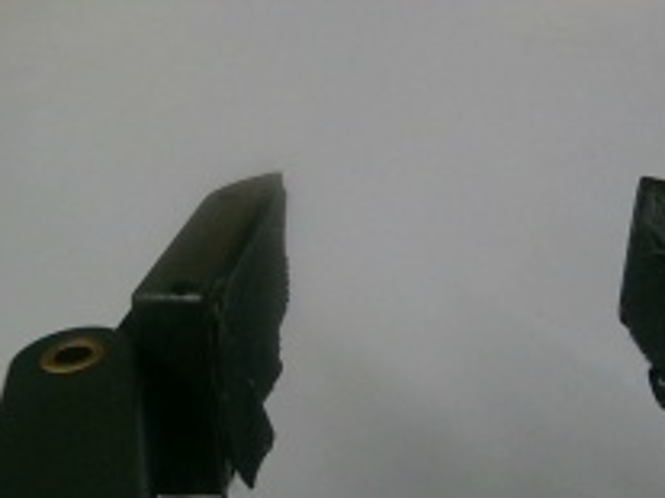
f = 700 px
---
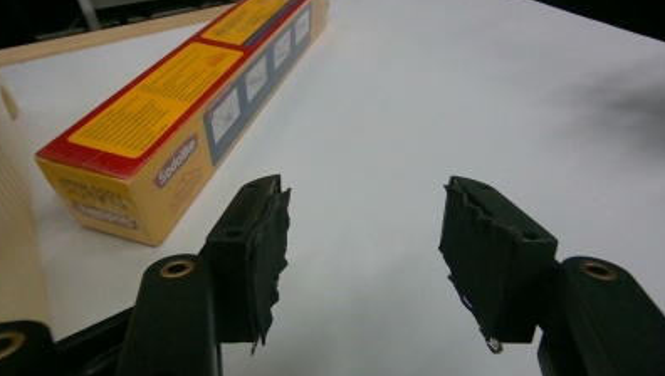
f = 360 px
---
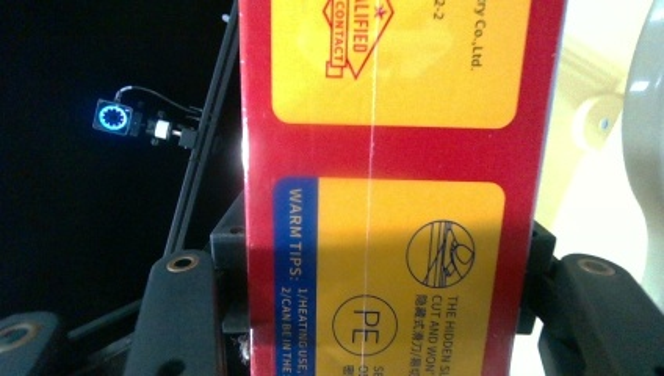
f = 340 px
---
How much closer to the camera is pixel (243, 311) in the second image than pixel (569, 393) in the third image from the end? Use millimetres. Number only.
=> 112
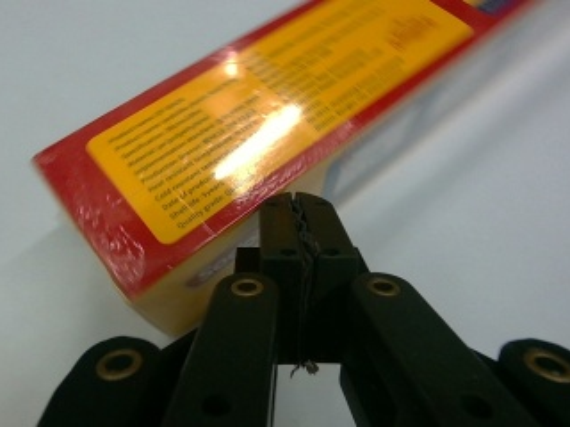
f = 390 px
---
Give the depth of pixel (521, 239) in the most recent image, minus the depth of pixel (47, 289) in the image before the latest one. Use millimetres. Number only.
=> -644
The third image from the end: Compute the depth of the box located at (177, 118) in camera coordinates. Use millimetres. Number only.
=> 198
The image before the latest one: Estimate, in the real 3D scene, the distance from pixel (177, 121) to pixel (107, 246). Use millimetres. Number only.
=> 358
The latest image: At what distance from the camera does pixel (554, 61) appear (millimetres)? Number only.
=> 202
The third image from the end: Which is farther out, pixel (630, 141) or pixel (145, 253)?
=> pixel (630, 141)
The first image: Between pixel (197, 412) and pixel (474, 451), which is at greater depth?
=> pixel (474, 451)
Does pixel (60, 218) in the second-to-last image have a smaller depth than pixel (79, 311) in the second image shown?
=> Nope.
